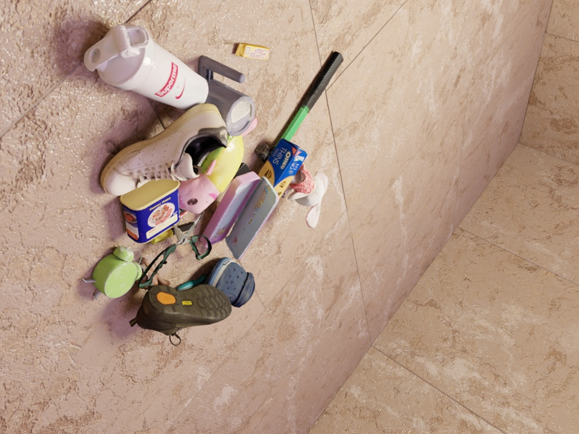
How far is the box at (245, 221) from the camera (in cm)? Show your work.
Opposite edges: (257, 174), (213, 244)
Real span across the view ~ 18.0 cm
Span in pixels = sqrt((257 - 213)**2 + (244 - 174)**2) = 83 px
Focal length ~ 550 px
Distance = focal length * real span / span in pixels = 550 * 18.0 / 83 = 119.3 cm
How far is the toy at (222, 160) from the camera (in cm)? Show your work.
Opposite edges: (257, 123), (179, 204)
Real span across the view ~ 22.5 cm
Span in pixels = sqrt((257 - 179)**2 + (204 - 123)**2) = 112 px
Distance = focal length * real span / span in pixels = 550 * 22.5 / 112 = 110.5 cm
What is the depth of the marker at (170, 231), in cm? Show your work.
Opposite edges: (150, 241), (193, 223)
Real span across the view ~ 10.0 cm
Span in pixels = sqrt((193 - 150)**2 + (241 - 223)**2) = 47 px
Distance = focal length * real span / span in pixels = 550 * 10.0 / 47 = 117.0 cm
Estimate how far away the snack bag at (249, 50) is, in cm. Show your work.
Opposite edges: (235, 48), (269, 54)
Real span across the view ~ 6.8 cm
Span in pixels = sqrt((269 - 235)**2 + (54 - 48)**2) = 35 px
Distance = focal length * real span / span in pixels = 550 * 6.8 / 35 = 106.9 cm
